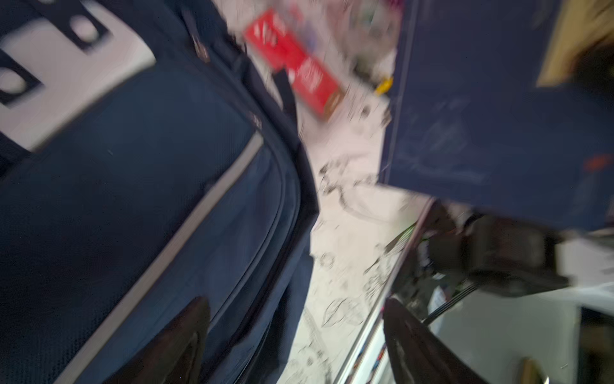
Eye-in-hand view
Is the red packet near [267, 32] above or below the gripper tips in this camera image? above
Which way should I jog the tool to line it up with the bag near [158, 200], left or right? left
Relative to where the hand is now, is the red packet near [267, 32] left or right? left
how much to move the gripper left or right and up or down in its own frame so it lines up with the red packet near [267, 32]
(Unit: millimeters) 35 mm left, 135 mm up
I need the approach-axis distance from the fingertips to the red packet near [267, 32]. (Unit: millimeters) about 304 mm
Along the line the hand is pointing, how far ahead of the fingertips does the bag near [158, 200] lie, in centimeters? about 8.4 cm
